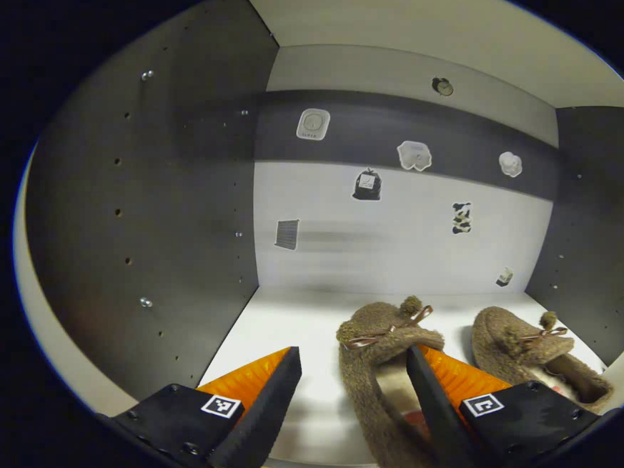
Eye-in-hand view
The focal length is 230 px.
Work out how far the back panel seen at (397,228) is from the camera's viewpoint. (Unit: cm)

29.2

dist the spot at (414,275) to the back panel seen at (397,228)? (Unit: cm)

9.3

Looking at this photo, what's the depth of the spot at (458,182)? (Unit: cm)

25.6

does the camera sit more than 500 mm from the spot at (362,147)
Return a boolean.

False

